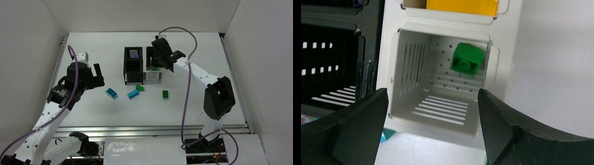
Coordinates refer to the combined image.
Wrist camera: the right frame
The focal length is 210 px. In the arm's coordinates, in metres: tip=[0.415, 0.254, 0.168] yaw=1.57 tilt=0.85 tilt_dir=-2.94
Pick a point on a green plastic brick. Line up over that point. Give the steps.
Green plastic brick: at (467, 59)
Spot straight below the gripper: (458, 77)
Offset right in the picture ~ 0.014 m
Offset up in the picture ~ 0.023 m
Picture right, in the arm's axes = (cos(yaw), sin(yaw)) = (cos(1.57), sin(1.57)) = (0.001, 1.000)
Picture up, in the arm's axes = (-sin(yaw), cos(yaw)) = (-1.000, 0.001)
Move = offset right * picture right + offset up * picture up = 0.014 * (0.001, 1.000) + 0.023 * (-1.000, 0.001) = (-0.023, 0.014) m
Target = tip + move = (0.415, 0.254) + (-0.023, 0.014) = (0.392, 0.268) m
Length of the move = sqrt((-0.023)**2 + 0.014**2) = 0.027 m
Lined up before moving (within 0.02 m)? 0.027 >= 0.02, so no
